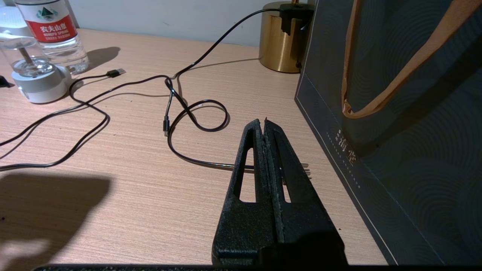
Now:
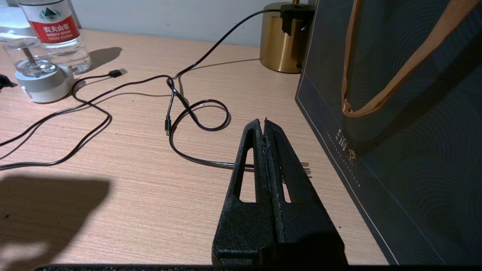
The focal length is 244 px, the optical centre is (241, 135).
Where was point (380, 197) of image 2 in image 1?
[380, 199]
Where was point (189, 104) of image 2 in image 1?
[188, 104]
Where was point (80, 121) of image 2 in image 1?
[78, 121]
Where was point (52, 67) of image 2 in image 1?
[50, 67]
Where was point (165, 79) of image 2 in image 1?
[163, 79]
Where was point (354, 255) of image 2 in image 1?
[354, 257]
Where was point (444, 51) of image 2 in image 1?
[446, 51]
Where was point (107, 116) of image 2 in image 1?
[105, 116]
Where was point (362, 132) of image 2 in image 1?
[362, 133]
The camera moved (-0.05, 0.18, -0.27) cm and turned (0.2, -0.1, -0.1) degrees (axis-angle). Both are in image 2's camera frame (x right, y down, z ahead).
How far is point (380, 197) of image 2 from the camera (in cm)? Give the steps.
Match in image 1: (380, 199)
Lens distortion: small
With the camera's turn undone = (380, 199) rotated by (-0.2, 0.1, 0.1) degrees = (381, 200)
Parallax in y = 200 − 197 = 3 px, too small to triangulate
Estimated depth ≈ 23.1 cm
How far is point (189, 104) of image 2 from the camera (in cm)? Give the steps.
Match in image 1: (188, 104)
Lens distortion: small
With the camera's turn undone = (188, 104) rotated by (-0.2, 0.1, 0.1) degrees = (189, 105)
Parallax in y = 105 − 104 = 1 px, too small to triangulate
Estimated depth ≈ 39.9 cm
